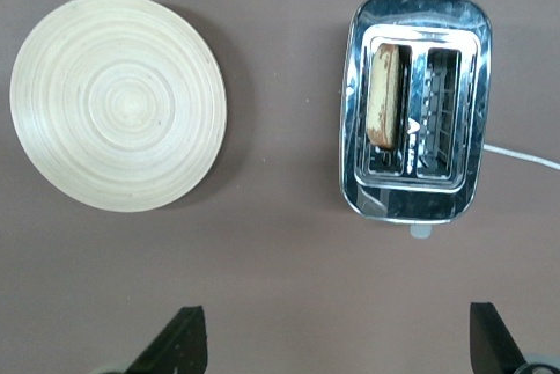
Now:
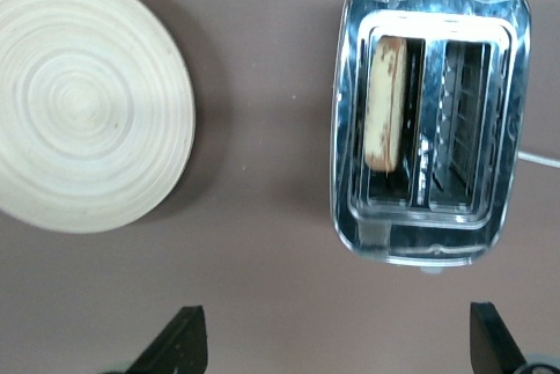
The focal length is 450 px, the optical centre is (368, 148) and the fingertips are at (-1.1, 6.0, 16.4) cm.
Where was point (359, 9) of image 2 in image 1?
[363, 24]
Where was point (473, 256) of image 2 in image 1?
[452, 215]
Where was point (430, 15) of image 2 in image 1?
[416, 28]
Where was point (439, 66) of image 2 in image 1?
[422, 65]
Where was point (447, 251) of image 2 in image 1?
[431, 212]
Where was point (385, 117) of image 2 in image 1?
[382, 100]
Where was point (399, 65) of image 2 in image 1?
[393, 63]
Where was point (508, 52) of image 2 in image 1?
[475, 56]
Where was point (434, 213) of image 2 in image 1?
[421, 181]
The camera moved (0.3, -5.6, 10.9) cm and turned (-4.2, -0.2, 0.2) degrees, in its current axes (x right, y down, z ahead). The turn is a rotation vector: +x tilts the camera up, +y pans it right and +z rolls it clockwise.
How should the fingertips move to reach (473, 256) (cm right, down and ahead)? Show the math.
Match in image 1: (452, 215)
Lens distortion: small
Without the rotation = (452, 215) rotated by (4.2, 0.2, -0.2) degrees = (453, 181)
Shift in y = 181 - 256 = -75 px
Pixels from centre = 181 - 148 = 33 px
Depth = (focal length * move down - pixels from centre * move ahead) / shift = (450 * (-5.6) - 33 * 10.9) / (-75) = (-2520 - 359.7) / (-75) = -2879.7 / (-75) = 38.4 cm
Right of the camera = (x - centre x) * depth / focal length = (473 - 368) * 38.4 / 450 = 9.0 cm
Down from the camera = (y - centre y) * depth / focal length = (256 - 148) * 38.4 / 450 = 9.2 cm
From the fingertips = (right, down, depth) - fingertips = (9.0, 9.2, 38.4) - (-1.1, 6.0, 16.4) = (10.1, 3.2, 22.0) cm
If I closed now, would that point be between the fingertips? no
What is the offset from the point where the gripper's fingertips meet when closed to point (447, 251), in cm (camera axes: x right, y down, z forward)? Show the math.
Match in image 1: (431, 212)
Lens distortion: small
Without the rotation = (431, 212) rotated by (4.2, 0.2, -0.2) degrees = (432, 178)
Shift in y = 178 - 251 = -73 px
Pixels from centre = 178 - 148 = 30 px
Depth = (focal length * move down - pixels from centre * move ahead) / shift = (450 * (-5.6) - 30 * 10.9) / (-73) = (-2520 - 327) / (-73) = -2847 / (-73) = 39.0 cm
Right of the camera = (x - centre x) * depth / focal length = (447 - 368) * 39.0 / 450 = 6.8 cm
Down from the camera = (y - centre y) * depth / focal length = (251 - 148) * 39.0 / 450 = 8.9 cm
From the fingertips = (right, down, depth) - fingertips = (6.8, 8.9, 39.0) - (-1.1, 6.0, 16.4) = (7.9, 2.9, 22.6) cm
If I closed now, would that point be between the fingertips? no
